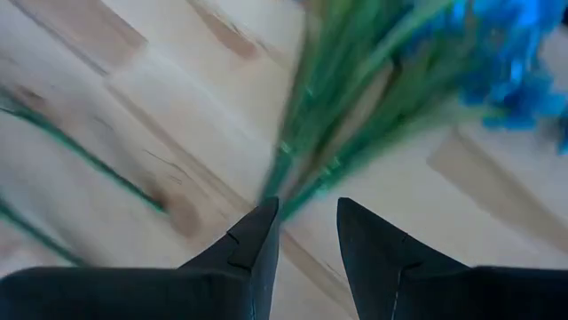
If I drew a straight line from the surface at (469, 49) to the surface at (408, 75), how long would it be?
I get 35 millimetres.
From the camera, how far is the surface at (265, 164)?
Close to 176 millimetres.
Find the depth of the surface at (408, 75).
It's about 162 millimetres away.
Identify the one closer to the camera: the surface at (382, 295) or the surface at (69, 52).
The surface at (382, 295), by the look of it.
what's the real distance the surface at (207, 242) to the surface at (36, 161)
Straight line: 123 millimetres.
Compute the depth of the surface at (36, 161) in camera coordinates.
It's about 180 millimetres away.
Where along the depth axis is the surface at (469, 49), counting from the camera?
It's 158 millimetres away.
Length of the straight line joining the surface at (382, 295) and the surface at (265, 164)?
117 millimetres
